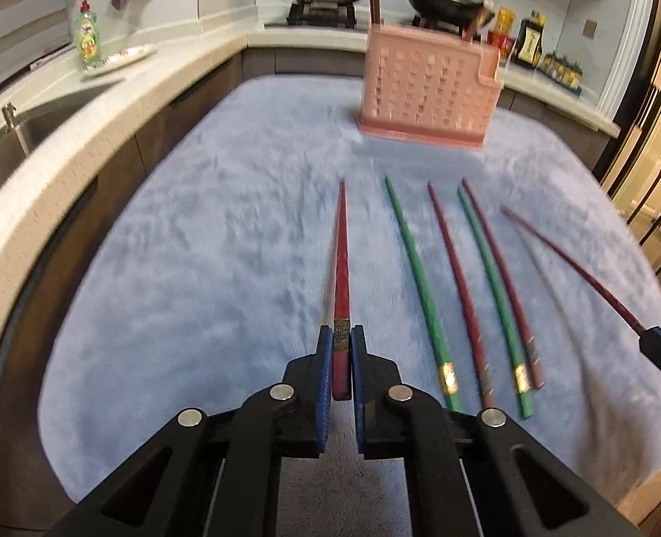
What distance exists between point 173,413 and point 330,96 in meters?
0.485

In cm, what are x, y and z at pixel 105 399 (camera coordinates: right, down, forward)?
(-15.3, 9.0, 14.8)

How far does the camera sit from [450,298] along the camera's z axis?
21.6 cm

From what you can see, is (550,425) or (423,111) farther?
(423,111)

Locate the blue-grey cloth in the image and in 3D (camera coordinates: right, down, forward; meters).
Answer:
(223, 251), at (-0.086, -0.013, 0.231)

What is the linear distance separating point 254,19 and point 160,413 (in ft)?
4.001

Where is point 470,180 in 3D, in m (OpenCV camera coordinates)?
(0.164, -0.103, 0.316)

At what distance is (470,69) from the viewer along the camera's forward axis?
27.6 cm

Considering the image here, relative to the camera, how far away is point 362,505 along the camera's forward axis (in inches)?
5.06

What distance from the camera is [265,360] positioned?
0.592 ft

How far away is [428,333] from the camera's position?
0.198 meters

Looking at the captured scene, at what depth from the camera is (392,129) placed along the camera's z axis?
36.0 cm

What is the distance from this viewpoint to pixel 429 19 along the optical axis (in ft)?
2.371

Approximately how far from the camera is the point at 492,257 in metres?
0.245

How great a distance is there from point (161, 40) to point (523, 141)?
94.1 cm

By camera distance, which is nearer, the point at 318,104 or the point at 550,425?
the point at 550,425

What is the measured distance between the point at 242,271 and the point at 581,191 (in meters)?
0.489

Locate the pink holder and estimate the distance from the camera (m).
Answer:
(426,89), 0.310 m

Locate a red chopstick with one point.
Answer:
(341,260)
